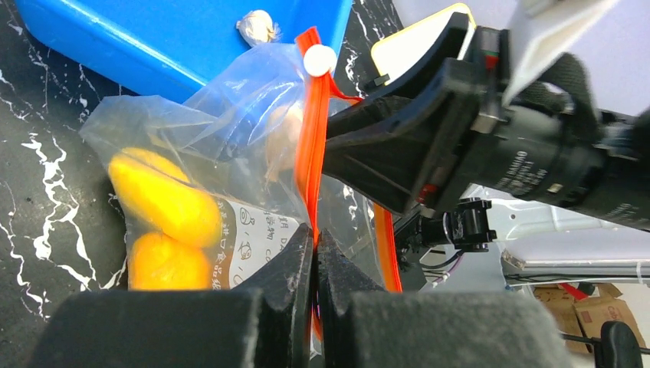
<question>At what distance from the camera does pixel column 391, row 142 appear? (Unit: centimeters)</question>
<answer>17.9 cm.</answer>
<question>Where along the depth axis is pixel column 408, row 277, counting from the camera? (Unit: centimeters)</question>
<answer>58.0 cm.</answer>
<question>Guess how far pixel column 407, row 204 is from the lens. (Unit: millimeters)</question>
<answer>202 mm.</answer>
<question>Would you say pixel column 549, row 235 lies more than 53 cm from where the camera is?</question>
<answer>Yes.</answer>
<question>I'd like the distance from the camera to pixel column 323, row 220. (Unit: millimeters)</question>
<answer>493 mm.</answer>
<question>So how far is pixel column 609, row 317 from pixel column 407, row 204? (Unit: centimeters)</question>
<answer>284.6 cm.</answer>
